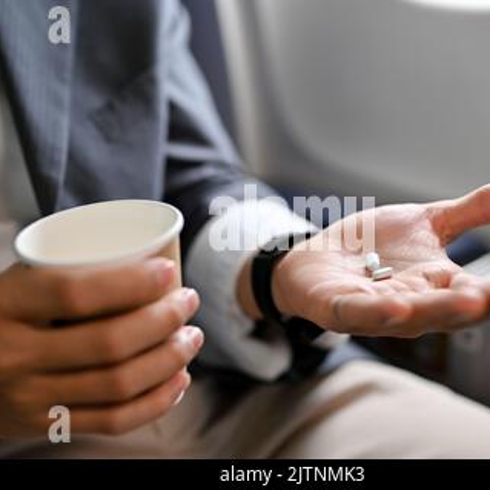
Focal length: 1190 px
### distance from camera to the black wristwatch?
Around 66.1 cm.

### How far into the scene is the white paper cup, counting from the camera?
55.9 cm, roughly.

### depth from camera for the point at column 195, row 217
About 73.3 cm from the camera.

